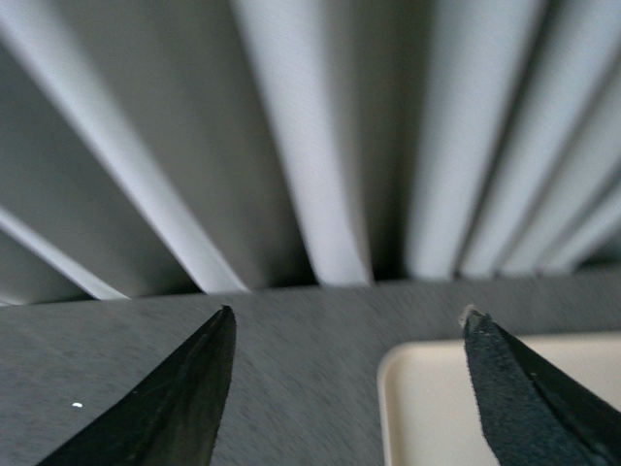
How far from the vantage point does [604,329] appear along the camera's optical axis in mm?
331

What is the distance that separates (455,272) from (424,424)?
14.6cm

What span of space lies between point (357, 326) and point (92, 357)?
26.5 centimetres

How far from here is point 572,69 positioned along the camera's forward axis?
0.183m

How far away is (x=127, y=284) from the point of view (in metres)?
0.424

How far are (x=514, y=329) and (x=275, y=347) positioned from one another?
21.7 cm

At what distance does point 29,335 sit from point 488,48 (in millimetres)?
484

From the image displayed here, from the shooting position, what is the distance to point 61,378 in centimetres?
37.5

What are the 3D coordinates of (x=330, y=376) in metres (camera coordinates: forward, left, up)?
(0.341, -0.018, -0.121)

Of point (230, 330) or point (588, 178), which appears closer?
point (230, 330)

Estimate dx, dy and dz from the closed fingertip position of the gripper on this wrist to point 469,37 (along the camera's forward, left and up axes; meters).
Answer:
(0.074, -0.064, 0.113)

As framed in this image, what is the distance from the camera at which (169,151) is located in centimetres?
25.9

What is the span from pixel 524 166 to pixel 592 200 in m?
0.092

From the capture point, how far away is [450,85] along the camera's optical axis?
7.96 inches

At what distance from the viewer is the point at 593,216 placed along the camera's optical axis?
12.28 inches

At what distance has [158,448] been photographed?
0.062 m

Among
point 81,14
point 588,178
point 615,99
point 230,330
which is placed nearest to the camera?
point 230,330

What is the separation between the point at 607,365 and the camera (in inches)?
12.41

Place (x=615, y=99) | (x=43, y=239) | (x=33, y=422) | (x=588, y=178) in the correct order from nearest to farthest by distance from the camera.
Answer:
1. (x=615, y=99)
2. (x=588, y=178)
3. (x=43, y=239)
4. (x=33, y=422)

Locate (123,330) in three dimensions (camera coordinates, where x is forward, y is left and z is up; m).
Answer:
(0.396, 0.191, -0.094)

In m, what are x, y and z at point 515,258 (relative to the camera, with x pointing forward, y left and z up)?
(0.362, -0.193, -0.018)

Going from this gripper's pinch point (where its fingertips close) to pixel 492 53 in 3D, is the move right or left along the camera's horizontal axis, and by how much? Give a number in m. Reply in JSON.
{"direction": "right", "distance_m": 0.077}

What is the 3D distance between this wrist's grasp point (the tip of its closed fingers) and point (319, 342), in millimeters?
270

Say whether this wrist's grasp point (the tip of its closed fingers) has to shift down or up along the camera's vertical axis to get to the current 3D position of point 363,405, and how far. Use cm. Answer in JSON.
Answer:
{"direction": "down", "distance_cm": 11.8}

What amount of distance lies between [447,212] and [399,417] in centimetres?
17.1

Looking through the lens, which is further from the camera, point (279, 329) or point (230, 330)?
point (279, 329)
